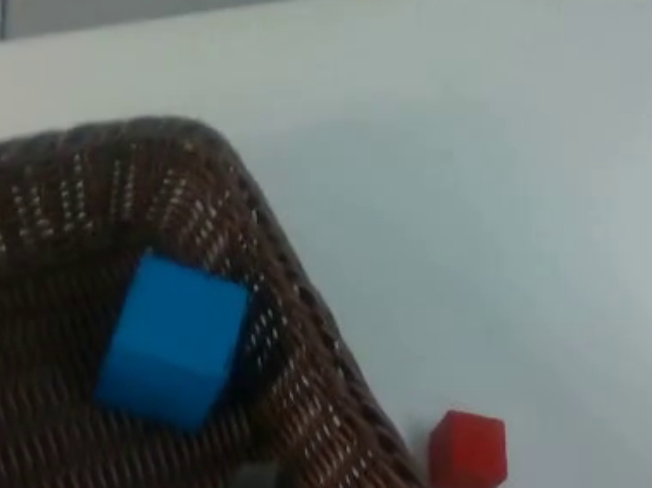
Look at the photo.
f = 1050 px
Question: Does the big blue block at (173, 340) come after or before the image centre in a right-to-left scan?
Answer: after

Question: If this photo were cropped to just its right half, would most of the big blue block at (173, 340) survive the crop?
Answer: no

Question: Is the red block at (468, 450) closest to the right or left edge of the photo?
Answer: right

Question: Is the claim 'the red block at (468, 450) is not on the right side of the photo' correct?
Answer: no

